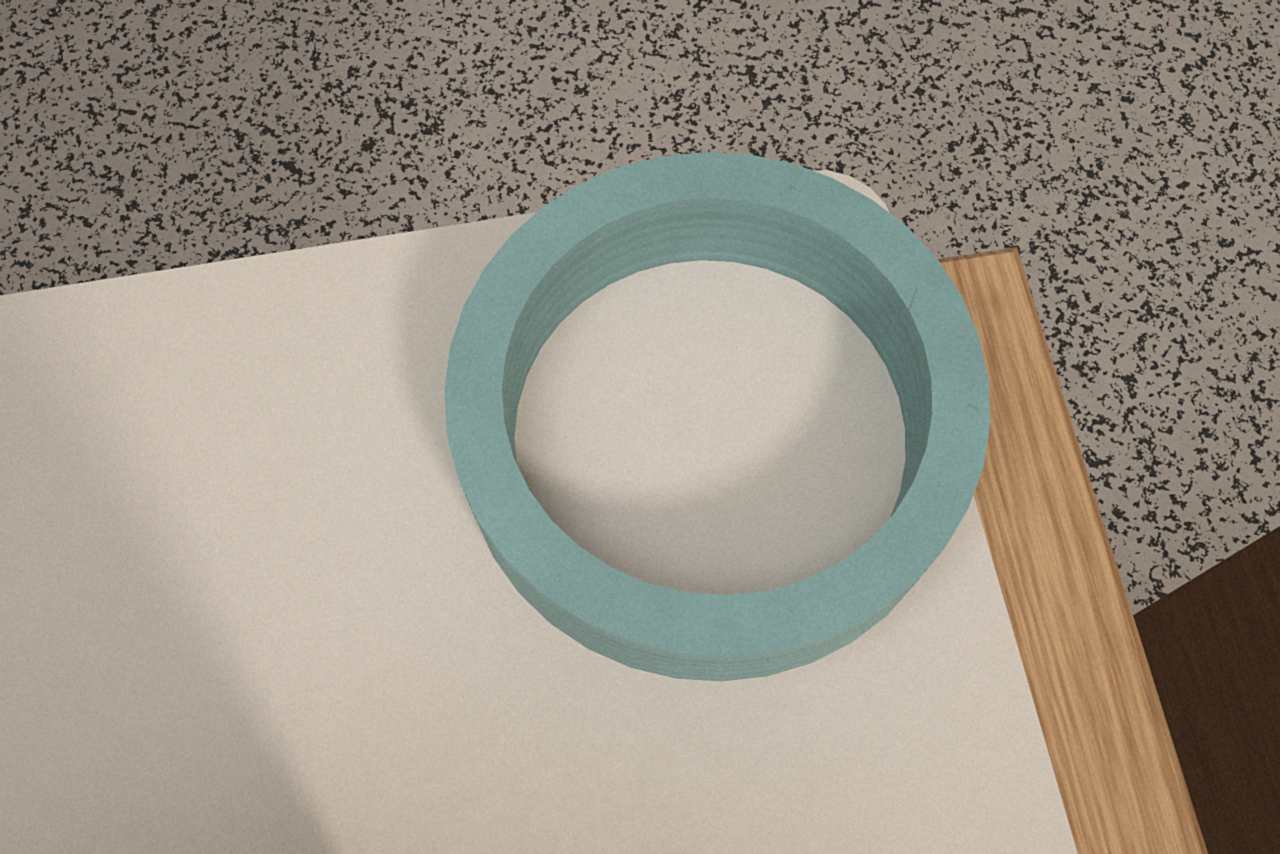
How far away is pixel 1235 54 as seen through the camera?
138.4 centimetres

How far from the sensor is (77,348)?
0.250 metres

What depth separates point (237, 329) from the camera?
251 mm

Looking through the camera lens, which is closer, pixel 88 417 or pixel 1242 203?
pixel 88 417

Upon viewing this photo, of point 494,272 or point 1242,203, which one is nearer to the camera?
point 494,272

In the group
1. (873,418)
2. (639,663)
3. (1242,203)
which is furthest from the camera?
(1242,203)

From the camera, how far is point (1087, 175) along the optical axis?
132.8 cm

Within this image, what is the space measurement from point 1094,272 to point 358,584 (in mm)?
1190

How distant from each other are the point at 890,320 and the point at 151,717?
0.153 metres

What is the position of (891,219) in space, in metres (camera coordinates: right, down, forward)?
(0.047, -0.039, 0.233)

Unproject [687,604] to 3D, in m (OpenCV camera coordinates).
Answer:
(0.008, 0.029, 0.206)

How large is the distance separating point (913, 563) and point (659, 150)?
1.176 meters

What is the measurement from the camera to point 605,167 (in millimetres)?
1332

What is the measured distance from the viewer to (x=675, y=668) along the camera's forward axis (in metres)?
0.217

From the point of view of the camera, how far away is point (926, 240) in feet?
4.263

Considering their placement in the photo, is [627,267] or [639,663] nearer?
[639,663]

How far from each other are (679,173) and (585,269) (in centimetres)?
2.6

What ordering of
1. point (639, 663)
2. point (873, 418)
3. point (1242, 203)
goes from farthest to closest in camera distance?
point (1242, 203) → point (873, 418) → point (639, 663)

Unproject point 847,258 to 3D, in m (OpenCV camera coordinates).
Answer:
(0.039, -0.032, 0.235)

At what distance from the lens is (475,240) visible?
0.259m

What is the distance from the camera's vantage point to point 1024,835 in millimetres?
216

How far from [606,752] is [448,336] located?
0.088 m

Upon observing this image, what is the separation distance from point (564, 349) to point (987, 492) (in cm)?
8.7
